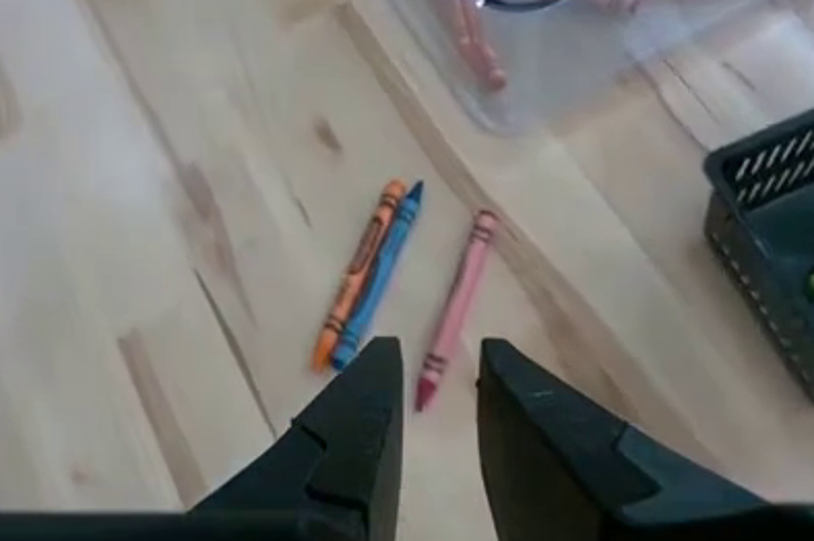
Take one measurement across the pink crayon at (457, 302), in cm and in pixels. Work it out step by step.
Actual size ≈ 8.9 cm
Opposite edges: (420, 409), (490, 212)
Apparent size = sqrt((490 - 420)^2 + (409 - 212)^2) = 209 px
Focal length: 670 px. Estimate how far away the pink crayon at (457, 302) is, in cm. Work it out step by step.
Depth = focal length * actual size / apparent size = 670 * 8.9 / 209 = 28.5 cm
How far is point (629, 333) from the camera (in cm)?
27.8
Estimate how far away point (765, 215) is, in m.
0.288
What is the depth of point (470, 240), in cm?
29.7
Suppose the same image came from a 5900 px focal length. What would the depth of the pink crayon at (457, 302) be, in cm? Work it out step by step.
Depth = focal length * actual size / apparent size = 5900 * 8.9 / 209 = 251.2 cm
